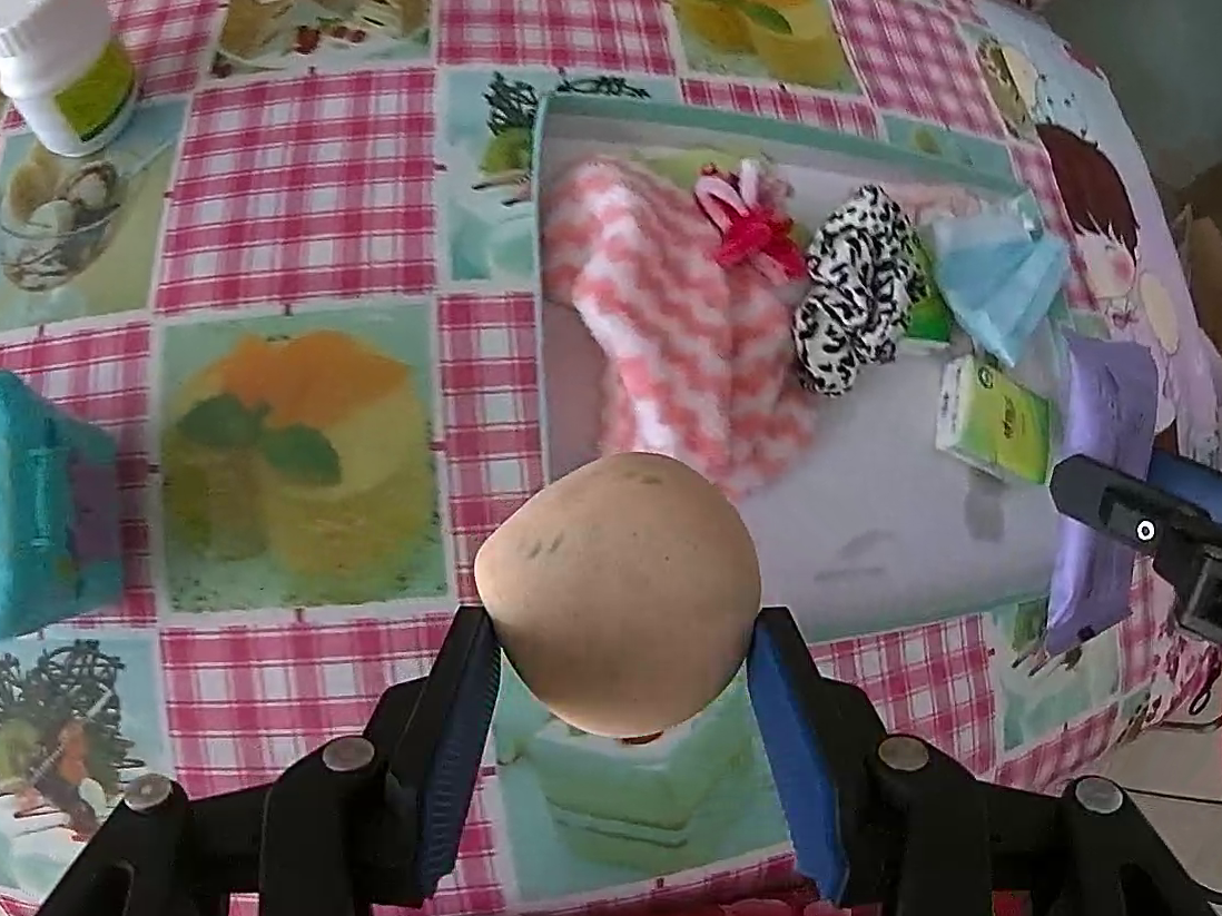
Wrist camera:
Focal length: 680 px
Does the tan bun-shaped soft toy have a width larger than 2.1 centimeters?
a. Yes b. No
a.
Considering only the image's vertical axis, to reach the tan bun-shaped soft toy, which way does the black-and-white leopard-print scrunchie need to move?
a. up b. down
b.
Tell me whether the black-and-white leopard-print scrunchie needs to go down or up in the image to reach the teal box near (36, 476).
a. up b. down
b.
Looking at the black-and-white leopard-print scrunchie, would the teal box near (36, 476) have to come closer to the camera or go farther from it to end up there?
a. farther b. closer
a.
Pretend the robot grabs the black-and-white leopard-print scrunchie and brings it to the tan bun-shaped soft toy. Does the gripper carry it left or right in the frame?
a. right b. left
b.
